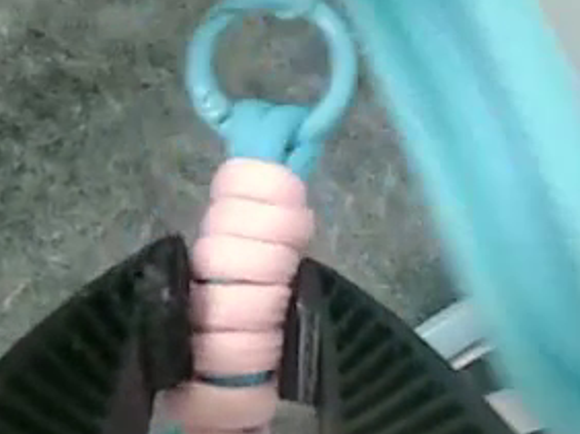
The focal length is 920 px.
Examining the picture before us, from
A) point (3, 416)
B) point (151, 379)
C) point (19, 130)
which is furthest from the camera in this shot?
point (19, 130)

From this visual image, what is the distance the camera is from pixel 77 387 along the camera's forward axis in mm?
101

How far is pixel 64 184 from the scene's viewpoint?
0.736 feet

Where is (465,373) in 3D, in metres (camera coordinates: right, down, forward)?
(0.045, 0.040, 0.242)

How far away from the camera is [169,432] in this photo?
129 millimetres

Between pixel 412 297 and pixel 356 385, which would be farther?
pixel 412 297

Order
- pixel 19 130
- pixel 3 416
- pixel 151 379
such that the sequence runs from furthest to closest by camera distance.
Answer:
pixel 19 130 > pixel 151 379 > pixel 3 416

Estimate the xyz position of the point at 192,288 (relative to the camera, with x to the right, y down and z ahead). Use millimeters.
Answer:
(-13, 10, 126)

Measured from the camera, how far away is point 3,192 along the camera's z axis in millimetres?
222

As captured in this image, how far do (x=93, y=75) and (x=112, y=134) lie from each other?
0.015 meters

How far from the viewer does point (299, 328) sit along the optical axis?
120 millimetres

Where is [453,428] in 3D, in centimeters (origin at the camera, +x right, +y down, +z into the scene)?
(1.7, 2.2, 9.9)

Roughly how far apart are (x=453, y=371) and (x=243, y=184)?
0.038 metres

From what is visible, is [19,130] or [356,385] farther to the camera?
[19,130]

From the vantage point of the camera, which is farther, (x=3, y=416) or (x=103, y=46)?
(x=103, y=46)

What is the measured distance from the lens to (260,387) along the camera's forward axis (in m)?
0.126

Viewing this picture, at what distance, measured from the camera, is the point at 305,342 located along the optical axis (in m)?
0.120

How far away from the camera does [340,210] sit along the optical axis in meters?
0.235

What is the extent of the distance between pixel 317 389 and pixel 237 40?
0.132 metres

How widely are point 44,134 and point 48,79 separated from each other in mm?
13

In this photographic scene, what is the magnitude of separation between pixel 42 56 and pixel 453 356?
0.127m

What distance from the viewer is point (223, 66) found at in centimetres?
22.8
